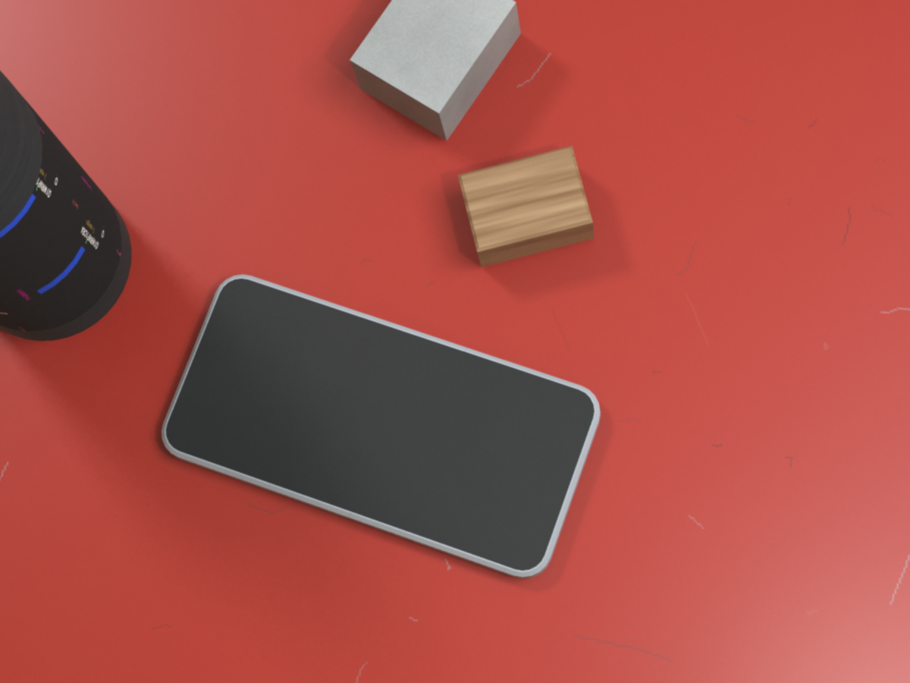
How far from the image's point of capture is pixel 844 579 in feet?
2.240

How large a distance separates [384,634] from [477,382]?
0.096 meters

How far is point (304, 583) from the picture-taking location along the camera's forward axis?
0.700 m

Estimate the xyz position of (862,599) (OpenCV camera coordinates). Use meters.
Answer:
(0.143, 0.091, 0.680)

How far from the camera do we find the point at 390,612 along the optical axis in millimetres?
695

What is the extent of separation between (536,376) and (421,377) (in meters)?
0.042

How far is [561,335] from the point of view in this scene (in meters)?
0.715

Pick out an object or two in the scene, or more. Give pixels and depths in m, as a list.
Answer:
- phone (383, 425): 0.704 m

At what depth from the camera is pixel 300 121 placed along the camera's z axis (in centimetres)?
74.5

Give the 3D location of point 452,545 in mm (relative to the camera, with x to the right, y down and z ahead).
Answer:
(-1, 72, 691)

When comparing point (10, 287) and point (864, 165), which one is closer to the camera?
point (10, 287)

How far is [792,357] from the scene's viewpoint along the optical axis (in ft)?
2.311

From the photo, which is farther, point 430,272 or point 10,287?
point 430,272

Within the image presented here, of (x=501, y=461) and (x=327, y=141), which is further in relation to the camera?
(x=327, y=141)

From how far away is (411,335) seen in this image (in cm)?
71.1

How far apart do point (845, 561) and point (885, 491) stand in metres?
0.029

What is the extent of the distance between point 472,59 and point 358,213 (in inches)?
2.87

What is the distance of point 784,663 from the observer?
677 millimetres
